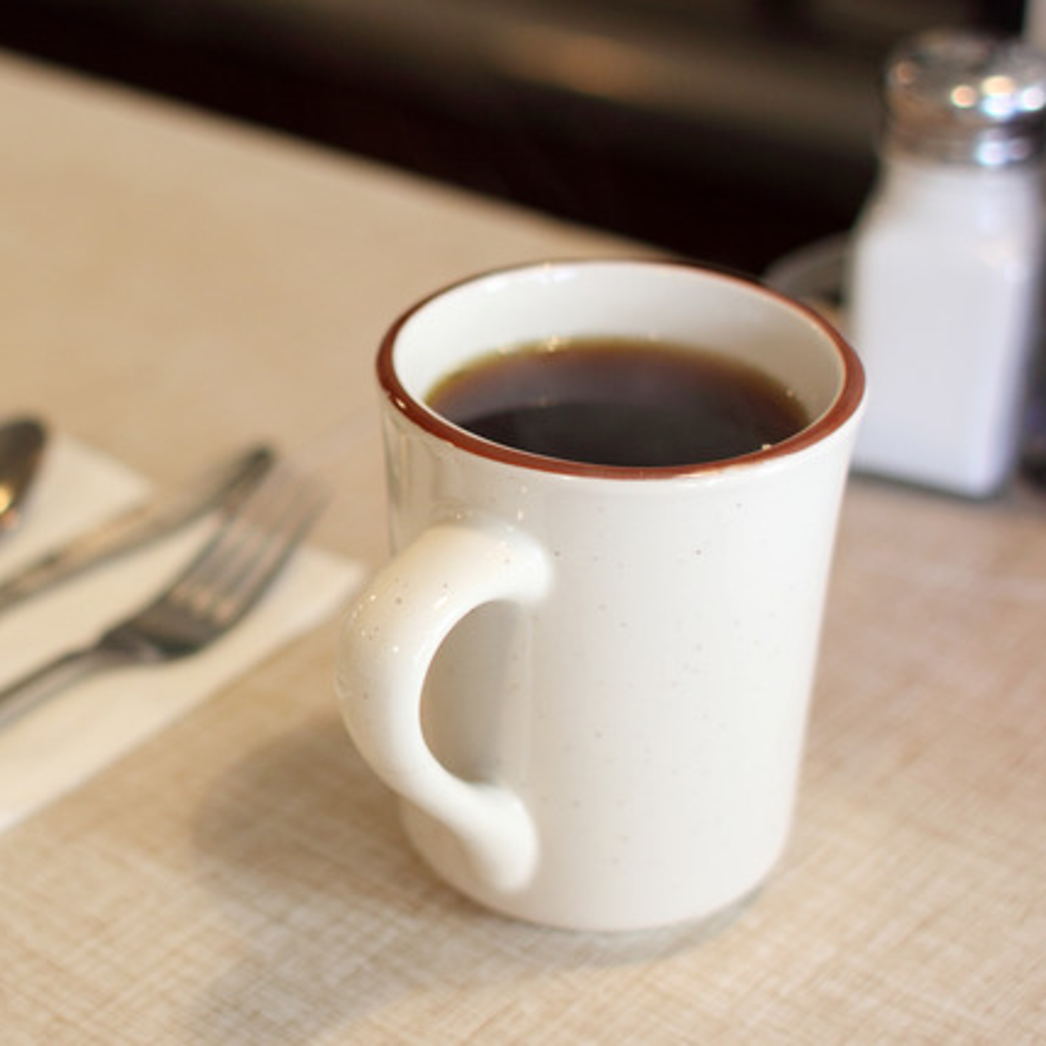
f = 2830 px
Depth-wise, which is further back, the perforated metal cap or the white ceramic mug?
(A) the perforated metal cap
(B) the white ceramic mug

A

I need to know which of the salt shaker at (954, 262) and the spot at (321, 292) is farther from the camera.
(A) the salt shaker at (954, 262)
(B) the spot at (321, 292)

B

How do the spot at (221, 201) and the spot at (470, 377) compare, which is closer to the camera?
(A) the spot at (470, 377)
(B) the spot at (221, 201)

A

What's the depth to the metal fork?
(A) 28.3 cm
(B) 58.0 cm

B

What is the distance between the camera and the spot at (981, 433)?
(A) 61.9 cm
(B) 187.3 cm
(C) 107.7 cm
(D) 35.6 cm

A

how far the metal fork at (120, 646) from the white ceramic mug at (597, 609)
(A) 2.9 cm
(B) 6.2 cm
(C) 13.2 cm

C

